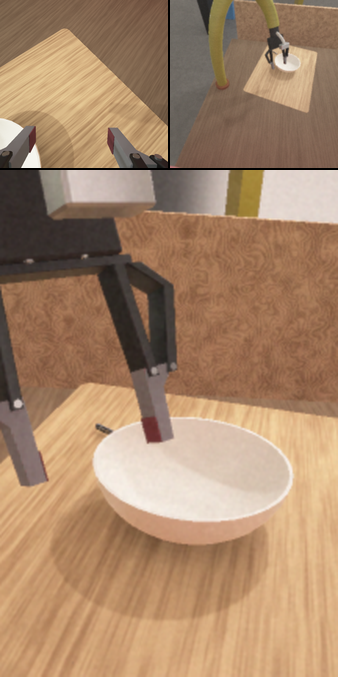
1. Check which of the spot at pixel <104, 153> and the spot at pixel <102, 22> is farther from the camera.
The spot at pixel <102, 22>
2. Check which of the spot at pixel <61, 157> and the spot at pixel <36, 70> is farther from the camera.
The spot at pixel <36, 70>
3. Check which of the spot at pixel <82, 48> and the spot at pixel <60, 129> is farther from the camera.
The spot at pixel <82, 48>
